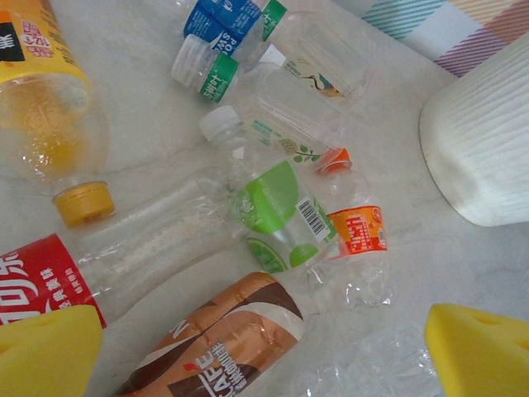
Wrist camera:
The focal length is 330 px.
How far would the fingers have to move in a straight line to touch the orange-brown labelled bottle at pixel x=241, y=331? Approx. 11.6 cm.
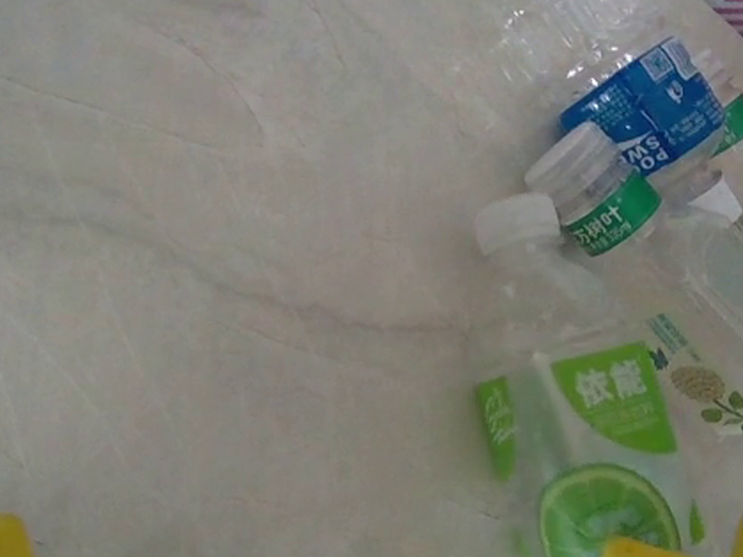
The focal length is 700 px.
How far would the fingers have to move in a straight line to touch the blue label at pixel x=658, y=109? Approx. 26.8 cm.
